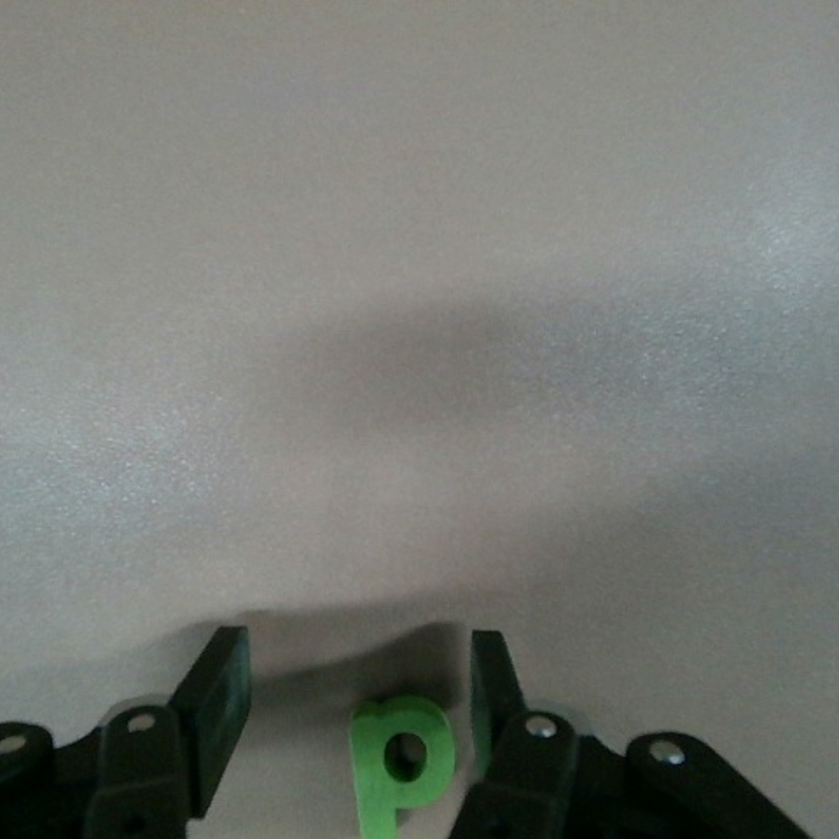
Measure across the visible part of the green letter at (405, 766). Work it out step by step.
Real size ~ 2.4 cm
Endpoints: (353, 773), (454, 760)
Apparent size = sqrt((454 - 353)**2 + (773 - 760)**2) = 102 px
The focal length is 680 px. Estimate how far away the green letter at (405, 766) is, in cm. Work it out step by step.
Distance from the camera = focal length * real size / apparent size = 680 * 2.4 / 102 = 16.0 cm
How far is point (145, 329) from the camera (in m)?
0.163
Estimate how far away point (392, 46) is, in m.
0.166
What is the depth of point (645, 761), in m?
0.105
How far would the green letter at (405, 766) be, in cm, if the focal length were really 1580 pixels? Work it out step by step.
Distance from the camera = focal length * real size / apparent size = 1580 * 2.4 / 102 = 37.2 cm
